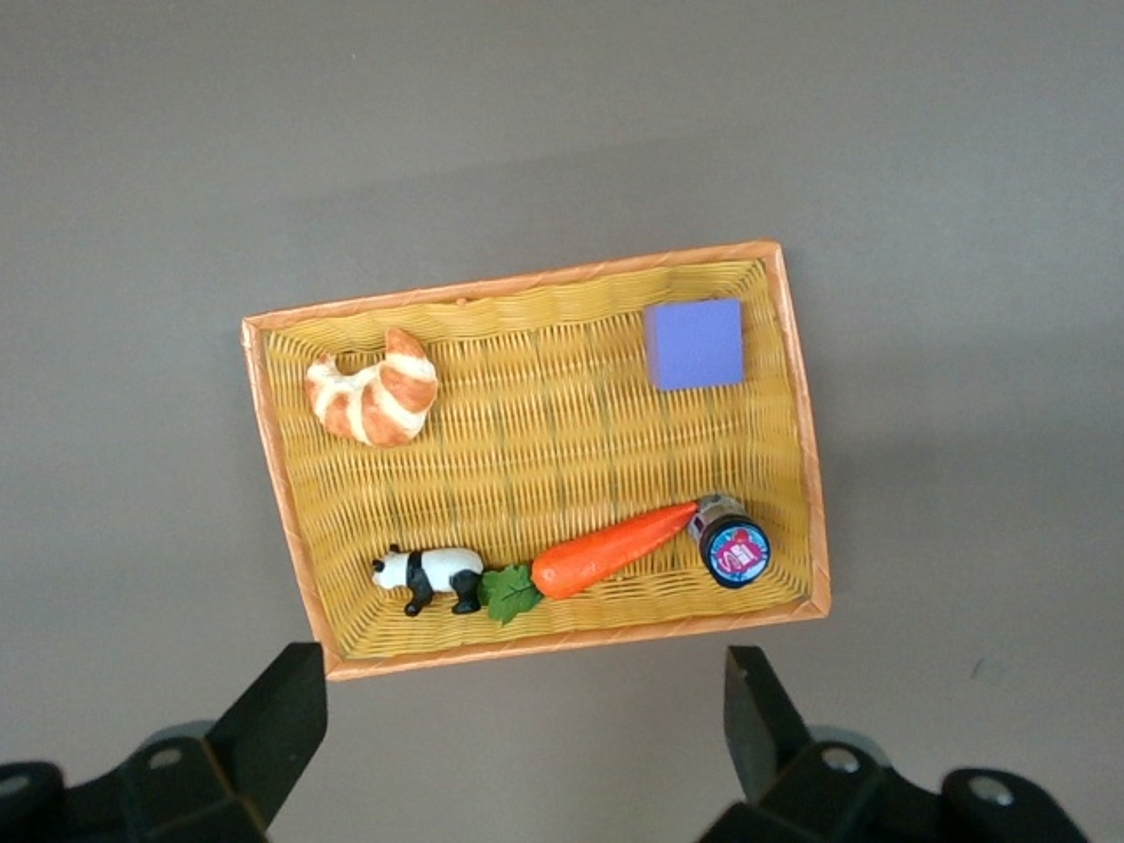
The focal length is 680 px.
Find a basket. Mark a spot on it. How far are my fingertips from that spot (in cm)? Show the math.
Where the fingertips would meet: pixel (524, 686), depth ≈ 16.4 cm
Basket: pixel (548, 443), depth ≈ 55.5 cm
Forward = object depth - fingertip depth = 55.5 - 16.4 = 39.1 cm
Right of the fingertips ≈ -0.5 cm
Down from the fingertips ≈ -5.1 cm
Total distance = sqrt(forward^2 + right^2 + down^2) = sqrt(39.1^2 + (-0.5)^2 + (-5.1)^2) = 39.4 cm
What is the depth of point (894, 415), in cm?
55.3
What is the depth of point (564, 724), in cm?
58.9
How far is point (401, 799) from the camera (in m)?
0.60
